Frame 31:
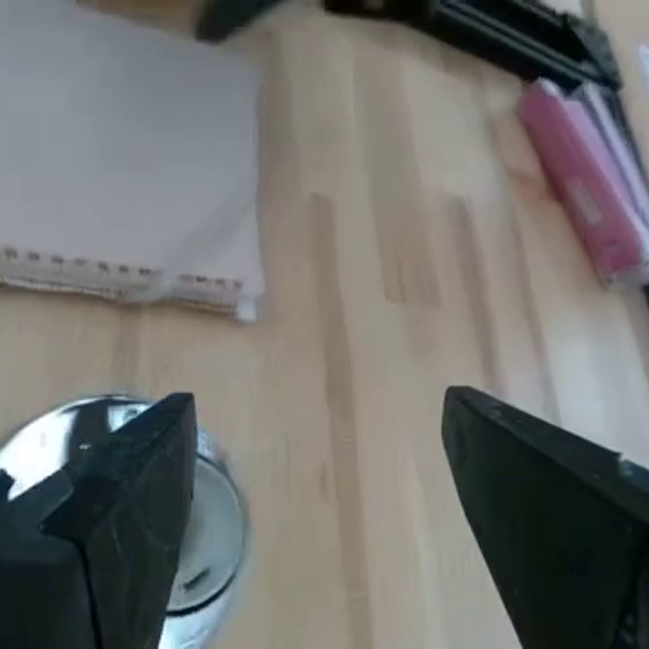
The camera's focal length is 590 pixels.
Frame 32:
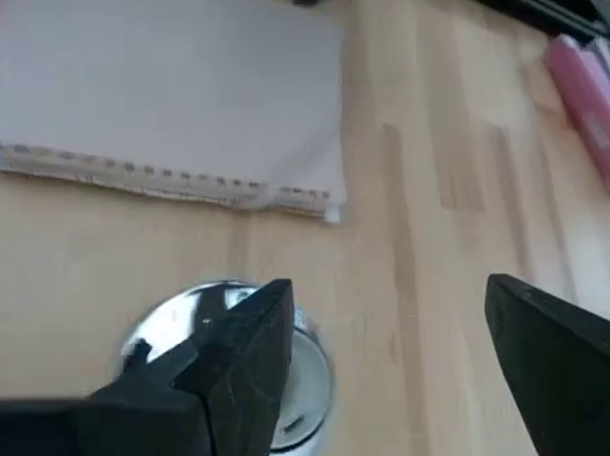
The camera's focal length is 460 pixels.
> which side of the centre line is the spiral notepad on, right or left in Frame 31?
left
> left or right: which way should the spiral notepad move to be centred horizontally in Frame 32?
right
